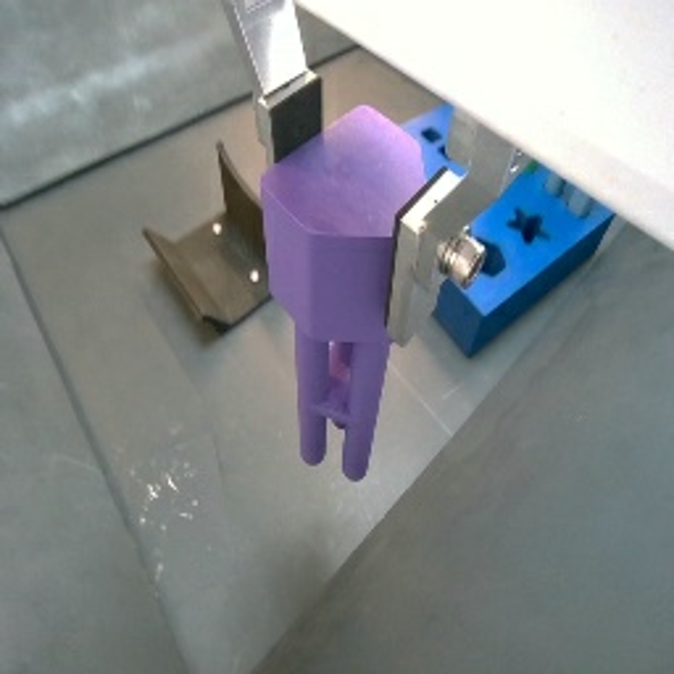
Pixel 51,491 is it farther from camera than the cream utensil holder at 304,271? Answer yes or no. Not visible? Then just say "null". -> null
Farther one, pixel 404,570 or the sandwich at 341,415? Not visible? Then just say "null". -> null
